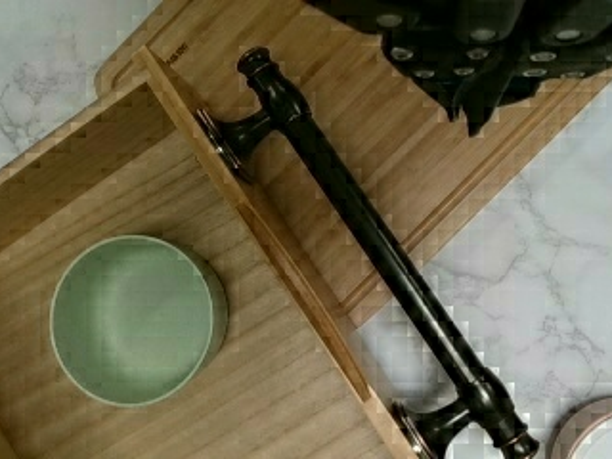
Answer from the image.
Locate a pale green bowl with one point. column 134, row 320
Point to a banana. no banana visible
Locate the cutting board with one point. column 393, row 106
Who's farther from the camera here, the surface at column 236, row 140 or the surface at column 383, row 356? the surface at column 383, row 356
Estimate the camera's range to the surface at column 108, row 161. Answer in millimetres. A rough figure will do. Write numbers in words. four hundred forty-five millimetres
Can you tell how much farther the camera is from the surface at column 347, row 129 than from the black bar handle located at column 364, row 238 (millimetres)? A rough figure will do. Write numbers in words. eighty-two millimetres
